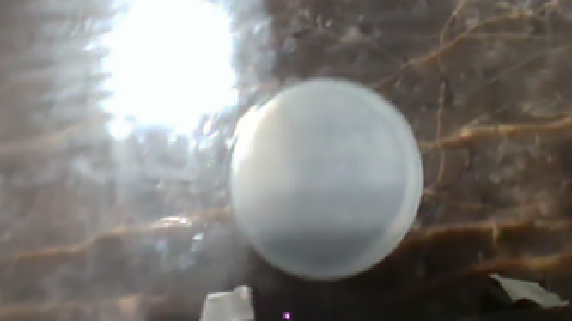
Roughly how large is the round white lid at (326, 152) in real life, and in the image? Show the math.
Real size: about 6.5 cm
Edge pixels: (326, 79), (326, 278)
Size in pixels = 278 - 79 = 199 px
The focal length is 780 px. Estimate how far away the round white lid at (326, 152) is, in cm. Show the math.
Depth = focal length * real size / size in pixels = 780 * 6.5 / 199 = 25.5 cm
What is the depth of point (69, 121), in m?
0.271
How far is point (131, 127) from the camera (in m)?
0.271
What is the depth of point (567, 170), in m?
0.275
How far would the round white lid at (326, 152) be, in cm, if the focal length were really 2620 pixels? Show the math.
Depth = focal length * real size / size in pixels = 2620 * 6.5 / 199 = 85.6 cm
